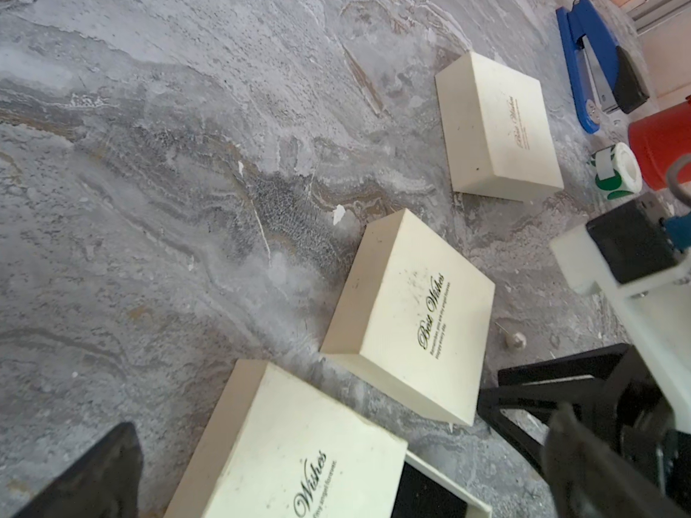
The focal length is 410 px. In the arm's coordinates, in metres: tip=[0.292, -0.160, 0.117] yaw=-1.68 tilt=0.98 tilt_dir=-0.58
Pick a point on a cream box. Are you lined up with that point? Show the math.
Cream box: pixel (302, 483)
Where the gripper would land if lowered straight down: (231, 408)
Gap right in the picture ≈ 0.027 m
Gap up in the picture ≈ -0.025 m
Picture right, in the arm's axes = (cos(yaw), sin(yaw)) = (cos(-1.68), sin(-1.68)) = (-0.109, -0.994)
Picture up, in the arm's axes = (-sin(yaw), cos(yaw)) = (0.994, -0.109)
Move = gap right × picture right + gap up × picture up = 0.027 × (-0.109, -0.994) + (-0.025) × (0.994, -0.109) = (-0.028, -0.024) m
Goal = tip + move = (0.292, -0.160) + (-0.028, -0.024) = (0.264, -0.184) m
Length of the move = √((-0.028)² + (-0.024)²) = 0.037 m
Lined up (within 0.02 m)? 0.037 ≥ 0.02, so no
